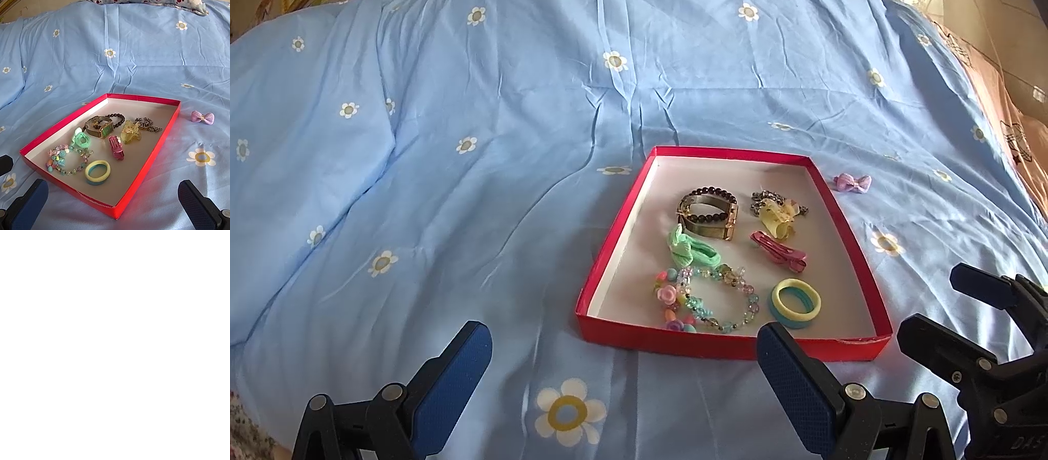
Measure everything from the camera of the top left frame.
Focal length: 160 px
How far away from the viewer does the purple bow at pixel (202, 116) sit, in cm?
About 27 cm.

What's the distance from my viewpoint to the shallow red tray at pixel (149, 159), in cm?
About 19 cm.

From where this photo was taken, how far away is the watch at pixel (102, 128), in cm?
Looks like 28 cm.

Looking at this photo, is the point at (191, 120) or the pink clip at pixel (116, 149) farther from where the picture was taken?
The point at (191, 120) is farther.

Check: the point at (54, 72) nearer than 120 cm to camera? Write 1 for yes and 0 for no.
1

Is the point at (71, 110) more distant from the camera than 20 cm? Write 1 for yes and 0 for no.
1

